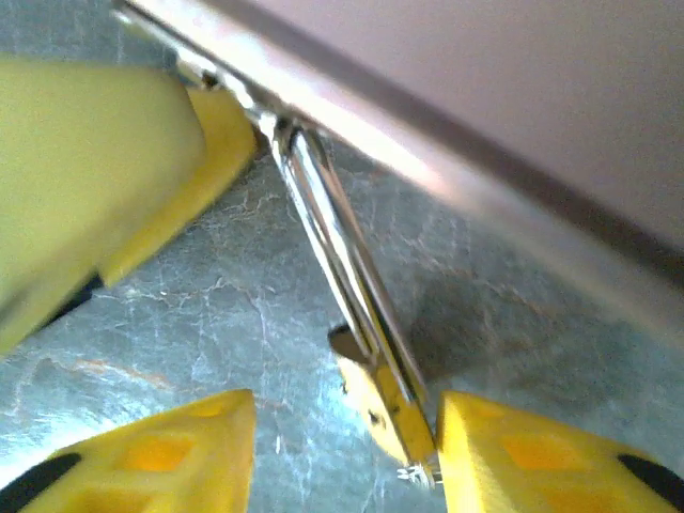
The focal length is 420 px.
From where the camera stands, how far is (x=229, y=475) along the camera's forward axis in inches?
2.94

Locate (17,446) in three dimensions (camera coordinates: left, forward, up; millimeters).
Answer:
(157, 198, -92)

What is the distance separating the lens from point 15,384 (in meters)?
0.19

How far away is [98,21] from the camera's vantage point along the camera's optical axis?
0.476 feet

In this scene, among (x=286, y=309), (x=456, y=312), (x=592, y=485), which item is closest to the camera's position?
(x=592, y=485)

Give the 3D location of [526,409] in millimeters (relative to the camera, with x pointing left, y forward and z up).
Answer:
(-45, 103, -39)

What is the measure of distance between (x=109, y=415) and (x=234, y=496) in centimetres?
11.9

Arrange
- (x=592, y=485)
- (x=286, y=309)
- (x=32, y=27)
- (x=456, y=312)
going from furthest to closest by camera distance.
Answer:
(x=32, y=27) → (x=286, y=309) → (x=456, y=312) → (x=592, y=485)

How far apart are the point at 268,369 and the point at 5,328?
0.08 m

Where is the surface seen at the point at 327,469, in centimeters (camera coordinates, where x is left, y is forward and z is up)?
(0.6, 12.9, -6.7)

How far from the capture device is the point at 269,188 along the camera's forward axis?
12.5 cm

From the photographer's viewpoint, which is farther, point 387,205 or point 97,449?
point 387,205

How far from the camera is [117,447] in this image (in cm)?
6.6

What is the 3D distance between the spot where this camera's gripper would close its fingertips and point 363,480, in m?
0.04

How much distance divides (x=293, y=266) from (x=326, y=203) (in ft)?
0.13

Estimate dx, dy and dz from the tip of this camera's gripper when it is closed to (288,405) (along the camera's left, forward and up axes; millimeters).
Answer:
(19, 38, -13)

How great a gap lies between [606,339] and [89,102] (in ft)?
0.36

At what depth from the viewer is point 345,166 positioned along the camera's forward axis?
114mm

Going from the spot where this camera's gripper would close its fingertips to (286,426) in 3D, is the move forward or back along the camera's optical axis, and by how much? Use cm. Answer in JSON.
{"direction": "forward", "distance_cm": 3.9}

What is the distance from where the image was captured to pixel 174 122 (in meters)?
0.07

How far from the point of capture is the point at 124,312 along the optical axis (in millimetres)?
157

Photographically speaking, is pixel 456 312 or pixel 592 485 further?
pixel 456 312

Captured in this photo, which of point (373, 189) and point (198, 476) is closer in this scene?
point (198, 476)

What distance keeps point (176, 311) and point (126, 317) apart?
2.6 centimetres

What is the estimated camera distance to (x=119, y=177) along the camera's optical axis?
0.06 metres

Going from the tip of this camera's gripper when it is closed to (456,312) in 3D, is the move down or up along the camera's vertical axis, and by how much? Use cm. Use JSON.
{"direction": "up", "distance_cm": 2.0}
